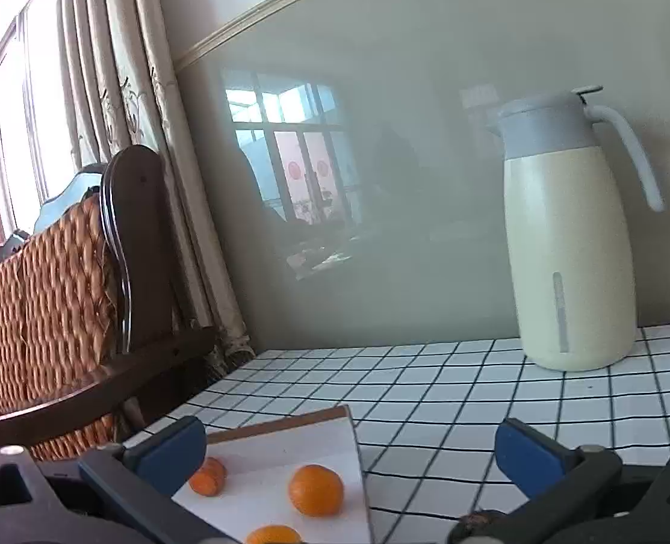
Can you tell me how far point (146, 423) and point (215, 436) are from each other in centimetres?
32.6

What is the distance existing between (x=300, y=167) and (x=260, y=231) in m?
0.132

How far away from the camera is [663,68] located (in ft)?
1.250

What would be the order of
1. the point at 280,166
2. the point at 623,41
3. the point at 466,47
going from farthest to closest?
the point at 280,166, the point at 466,47, the point at 623,41

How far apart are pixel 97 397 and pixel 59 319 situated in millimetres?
330

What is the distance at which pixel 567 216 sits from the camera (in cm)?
37.1

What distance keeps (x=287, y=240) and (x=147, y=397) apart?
331 mm

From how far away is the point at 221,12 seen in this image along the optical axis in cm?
70.2

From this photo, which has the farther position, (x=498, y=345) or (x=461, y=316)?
(x=461, y=316)

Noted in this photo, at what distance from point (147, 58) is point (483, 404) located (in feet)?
2.582

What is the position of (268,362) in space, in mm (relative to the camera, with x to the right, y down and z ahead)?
(-103, 139, 680)

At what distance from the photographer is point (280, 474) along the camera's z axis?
34.9 centimetres

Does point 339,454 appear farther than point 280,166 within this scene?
No

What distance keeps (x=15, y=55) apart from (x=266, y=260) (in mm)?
1631

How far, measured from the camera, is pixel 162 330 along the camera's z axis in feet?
2.307

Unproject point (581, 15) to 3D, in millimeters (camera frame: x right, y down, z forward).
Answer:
(292, -322, 417)

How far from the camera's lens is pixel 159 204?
73.5 cm

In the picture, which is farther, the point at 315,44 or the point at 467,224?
the point at 315,44

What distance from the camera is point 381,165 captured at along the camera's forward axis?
0.602 meters

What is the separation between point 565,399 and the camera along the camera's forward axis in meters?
0.353

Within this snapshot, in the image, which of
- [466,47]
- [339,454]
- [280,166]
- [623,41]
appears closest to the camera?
[339,454]

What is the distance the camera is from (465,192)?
1.808ft

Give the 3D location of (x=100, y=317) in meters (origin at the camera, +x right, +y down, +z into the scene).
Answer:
(-0.388, 0.067, 0.662)
